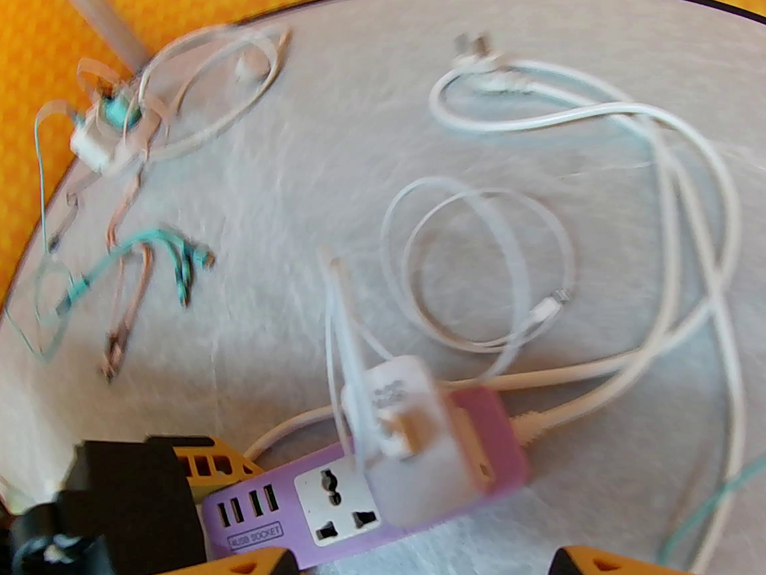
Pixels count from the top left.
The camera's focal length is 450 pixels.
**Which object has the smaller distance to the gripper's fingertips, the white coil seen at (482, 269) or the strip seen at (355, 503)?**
the strip

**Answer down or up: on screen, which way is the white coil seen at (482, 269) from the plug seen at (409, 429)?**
up

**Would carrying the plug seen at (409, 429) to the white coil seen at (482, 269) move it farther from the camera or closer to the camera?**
farther

